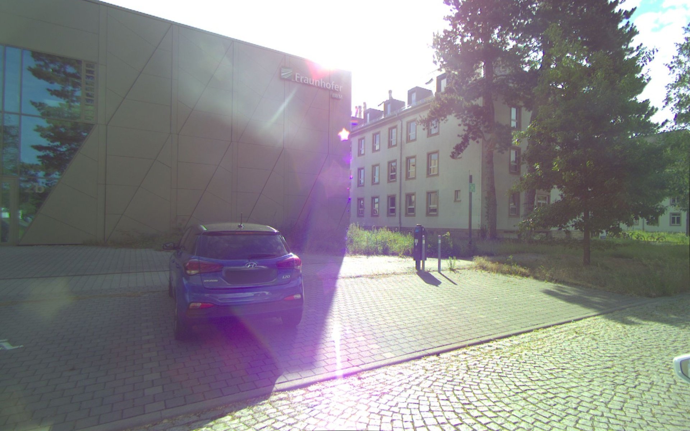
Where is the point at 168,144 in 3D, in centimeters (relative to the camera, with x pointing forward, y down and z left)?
(1625, -326, 821)

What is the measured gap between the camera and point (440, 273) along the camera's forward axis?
10.3 m

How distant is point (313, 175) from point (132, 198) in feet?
29.3

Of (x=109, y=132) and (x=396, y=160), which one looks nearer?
(x=109, y=132)

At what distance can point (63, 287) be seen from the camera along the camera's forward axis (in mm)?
6994

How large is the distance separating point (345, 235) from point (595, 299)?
1034cm

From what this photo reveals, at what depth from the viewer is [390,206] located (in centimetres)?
4137

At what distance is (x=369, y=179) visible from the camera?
40.2m

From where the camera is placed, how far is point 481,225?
27479 millimetres

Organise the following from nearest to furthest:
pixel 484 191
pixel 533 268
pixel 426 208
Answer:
pixel 533 268, pixel 484 191, pixel 426 208

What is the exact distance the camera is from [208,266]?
14.7ft

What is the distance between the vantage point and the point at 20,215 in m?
13.6

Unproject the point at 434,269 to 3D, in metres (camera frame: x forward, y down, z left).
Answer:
(11.04, 1.53, -2.71)

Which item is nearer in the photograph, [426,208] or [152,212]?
[152,212]

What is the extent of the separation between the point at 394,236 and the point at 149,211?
37.0 ft

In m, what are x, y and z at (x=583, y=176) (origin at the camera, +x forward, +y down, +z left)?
(11.17, -1.27, -7.46)

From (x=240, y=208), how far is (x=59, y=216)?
7.24m

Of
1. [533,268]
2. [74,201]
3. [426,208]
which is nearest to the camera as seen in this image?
[533,268]

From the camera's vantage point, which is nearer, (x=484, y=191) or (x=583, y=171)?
(x=583, y=171)

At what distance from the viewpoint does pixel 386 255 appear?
13834mm

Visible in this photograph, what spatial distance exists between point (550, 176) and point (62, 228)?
19096 mm

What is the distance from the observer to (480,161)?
27449 mm

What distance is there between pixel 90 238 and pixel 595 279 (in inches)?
712
